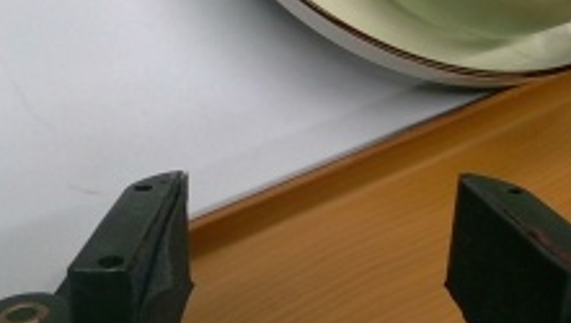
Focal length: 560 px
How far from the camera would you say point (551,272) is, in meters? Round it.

0.08

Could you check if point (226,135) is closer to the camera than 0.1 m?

No.

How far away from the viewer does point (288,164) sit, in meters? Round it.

0.18

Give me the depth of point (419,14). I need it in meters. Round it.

0.20

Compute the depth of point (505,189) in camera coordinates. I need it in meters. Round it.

0.10

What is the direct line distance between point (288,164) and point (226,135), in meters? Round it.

0.02

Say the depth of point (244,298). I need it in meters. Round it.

0.15

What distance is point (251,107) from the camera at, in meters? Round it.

0.19

